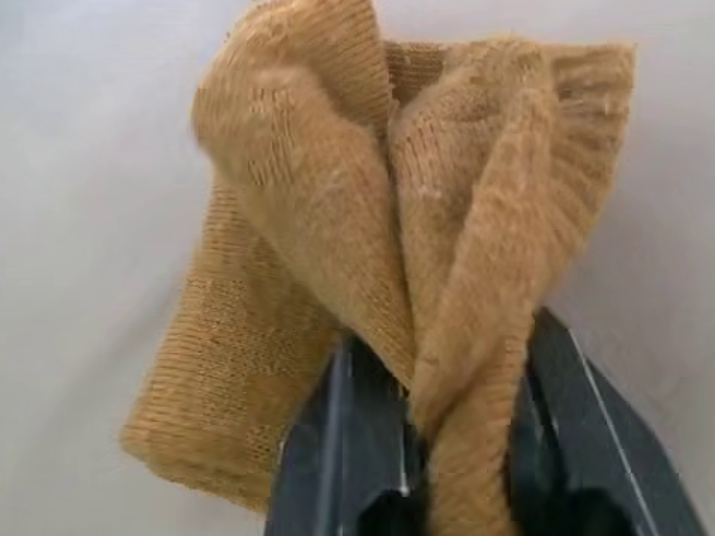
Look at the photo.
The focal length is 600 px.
### Pixel <455, 398> — depth? Roughly is fine.
63mm

### Along the viewing direction, how far away is pixel <538, 173>? Roughly is fine.
72mm

### So which is further, pixel <684, 389> or pixel <527, 287>?
pixel <684, 389>

